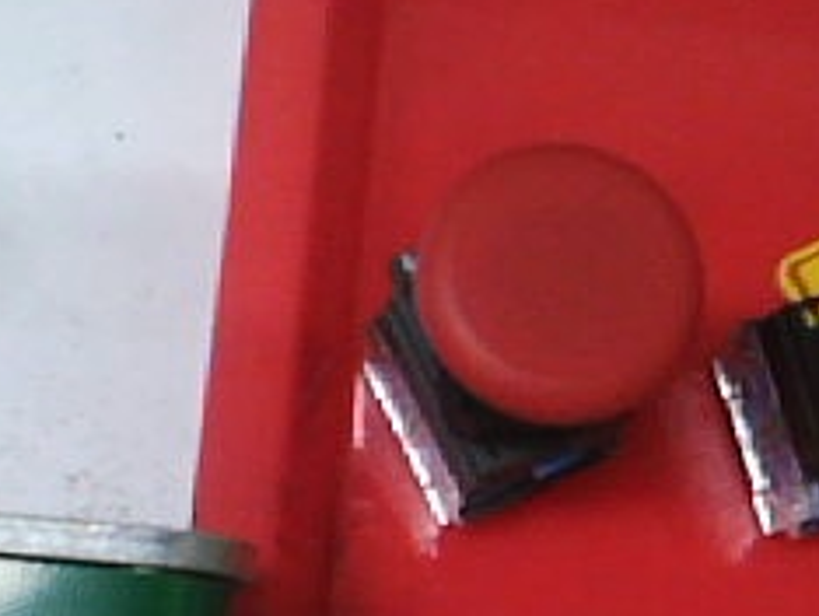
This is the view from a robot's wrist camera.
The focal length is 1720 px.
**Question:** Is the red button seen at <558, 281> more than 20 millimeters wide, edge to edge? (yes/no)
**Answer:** yes

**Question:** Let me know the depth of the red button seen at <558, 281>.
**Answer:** That's 224 millimeters.

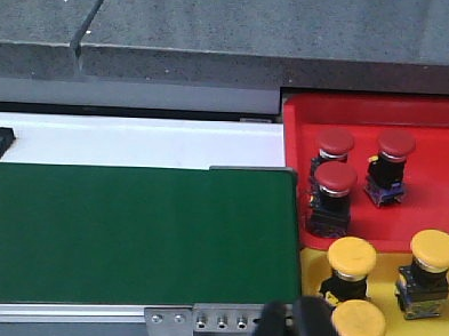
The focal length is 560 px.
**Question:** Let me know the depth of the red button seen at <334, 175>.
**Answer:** That's 495 millimeters.

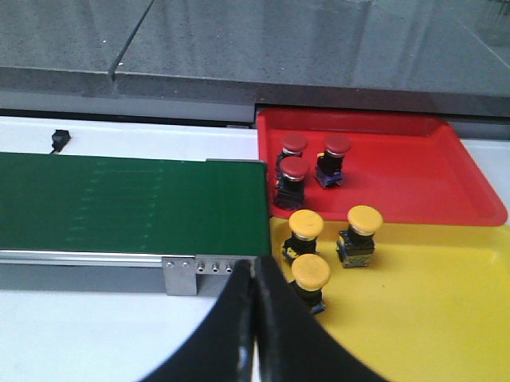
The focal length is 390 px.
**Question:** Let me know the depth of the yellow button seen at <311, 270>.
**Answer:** That's 379 millimeters.

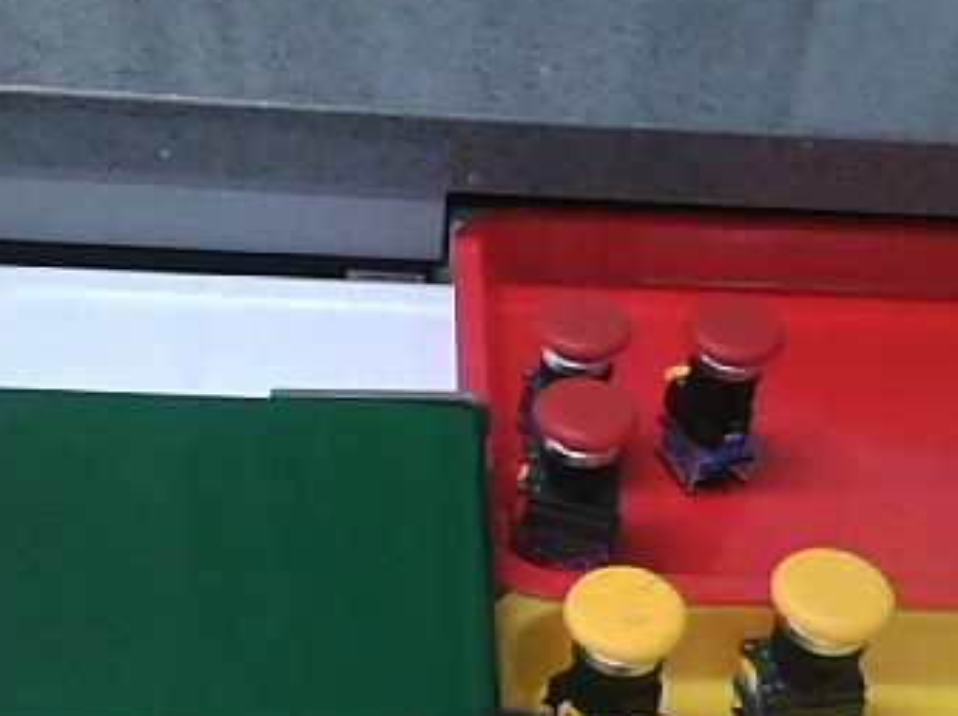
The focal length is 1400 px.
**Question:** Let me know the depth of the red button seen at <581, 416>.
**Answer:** That's 494 millimeters.

